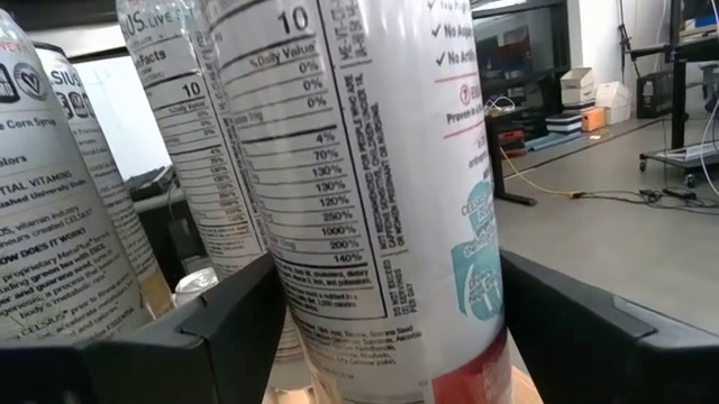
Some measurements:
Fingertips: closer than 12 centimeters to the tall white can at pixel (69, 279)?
Yes.
